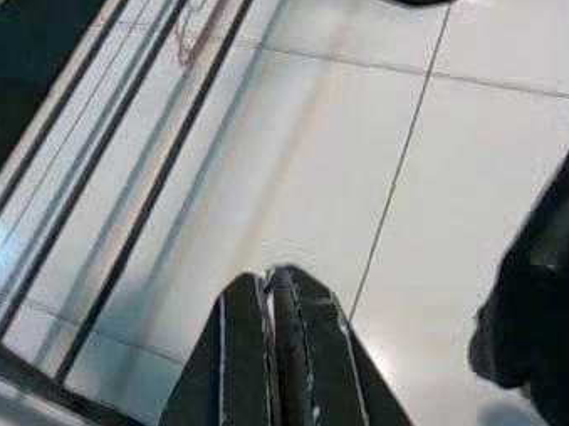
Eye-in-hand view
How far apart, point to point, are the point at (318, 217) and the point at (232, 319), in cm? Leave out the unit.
91.7

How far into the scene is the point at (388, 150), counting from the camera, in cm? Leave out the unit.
104.7

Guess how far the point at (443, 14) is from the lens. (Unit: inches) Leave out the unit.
45.9

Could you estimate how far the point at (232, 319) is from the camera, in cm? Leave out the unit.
9.6

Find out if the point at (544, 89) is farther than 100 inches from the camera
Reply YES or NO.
NO

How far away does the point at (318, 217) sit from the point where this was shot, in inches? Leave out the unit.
39.8

